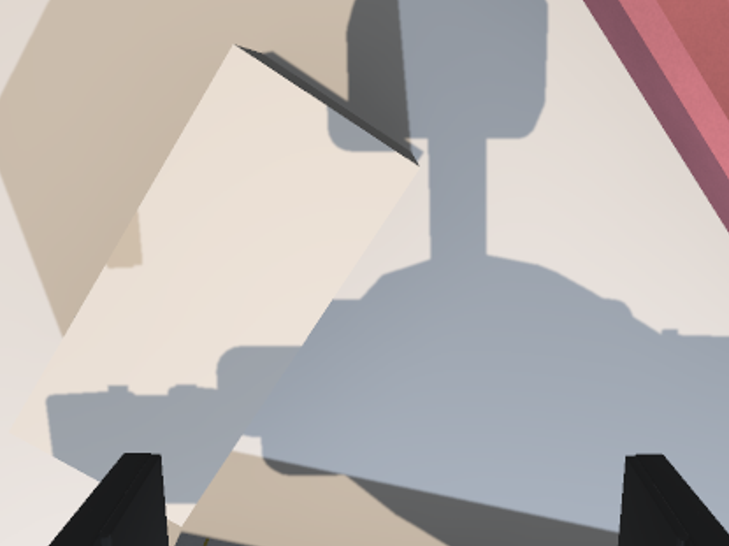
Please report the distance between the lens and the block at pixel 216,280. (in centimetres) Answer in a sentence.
From the viewpoint of this photo, the block at pixel 216,280 is 15.4 centimetres away.
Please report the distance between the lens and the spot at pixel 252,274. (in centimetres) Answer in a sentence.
From the viewpoint of this photo, the spot at pixel 252,274 is 15.4 centimetres away.
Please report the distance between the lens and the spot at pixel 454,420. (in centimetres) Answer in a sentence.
From the viewpoint of this photo, the spot at pixel 454,420 is 20.2 centimetres away.
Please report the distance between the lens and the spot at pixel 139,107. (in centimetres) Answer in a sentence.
From the viewpoint of this photo, the spot at pixel 139,107 is 18.1 centimetres away.
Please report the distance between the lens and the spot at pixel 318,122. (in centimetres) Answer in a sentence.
From the viewpoint of this photo, the spot at pixel 318,122 is 14.5 centimetres away.
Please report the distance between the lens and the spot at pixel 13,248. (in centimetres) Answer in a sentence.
From the viewpoint of this photo, the spot at pixel 13,248 is 19.1 centimetres away.
